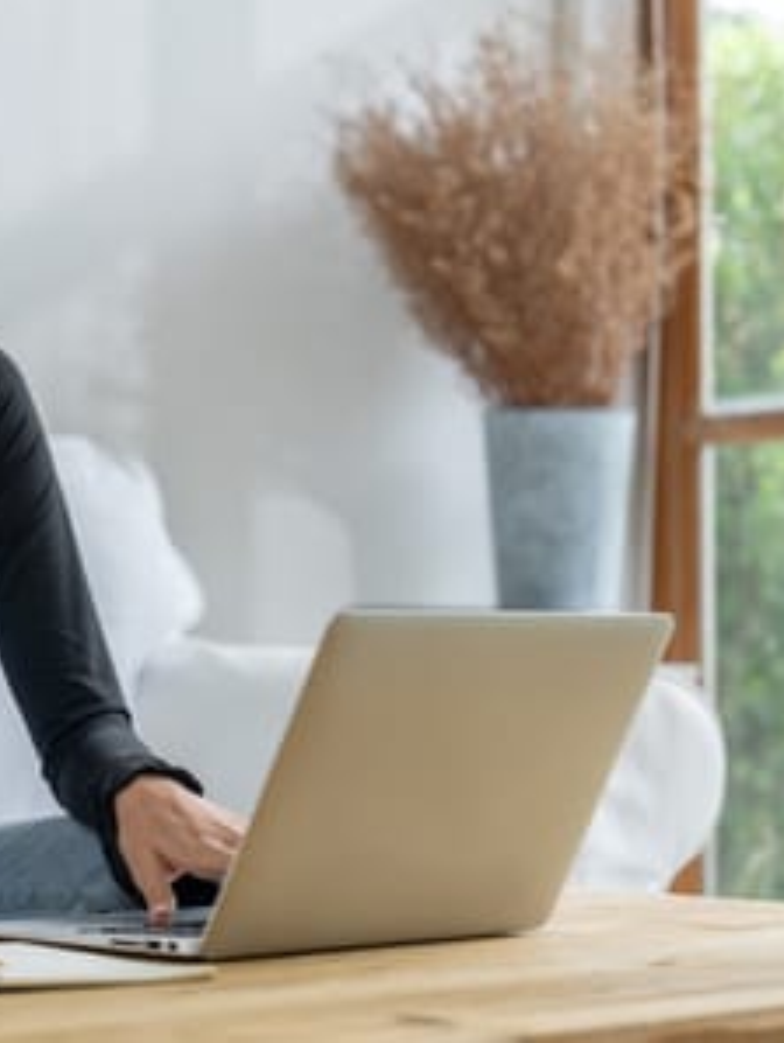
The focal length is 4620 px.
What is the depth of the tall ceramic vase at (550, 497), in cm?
504.0
